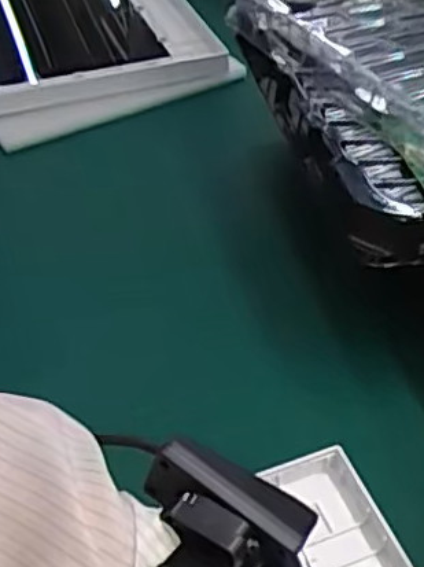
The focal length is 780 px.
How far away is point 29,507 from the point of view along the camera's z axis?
28.2 cm

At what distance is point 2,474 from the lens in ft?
0.939

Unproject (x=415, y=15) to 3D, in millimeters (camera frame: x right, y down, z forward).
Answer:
(182, -235, 713)

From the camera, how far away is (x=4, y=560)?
277 mm

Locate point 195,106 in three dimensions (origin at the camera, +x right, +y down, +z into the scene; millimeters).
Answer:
(-14, -185, 878)

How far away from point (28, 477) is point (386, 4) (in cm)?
57.8

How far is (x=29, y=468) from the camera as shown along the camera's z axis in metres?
0.289

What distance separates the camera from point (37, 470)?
0.948 feet

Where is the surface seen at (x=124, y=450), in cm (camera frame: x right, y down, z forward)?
(-3.8, 7.4, 34.3)

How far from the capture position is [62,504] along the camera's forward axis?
0.283 meters

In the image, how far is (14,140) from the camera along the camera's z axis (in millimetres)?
823

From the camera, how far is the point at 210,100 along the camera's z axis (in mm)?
879

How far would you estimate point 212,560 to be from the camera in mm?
291

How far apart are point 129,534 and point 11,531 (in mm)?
41
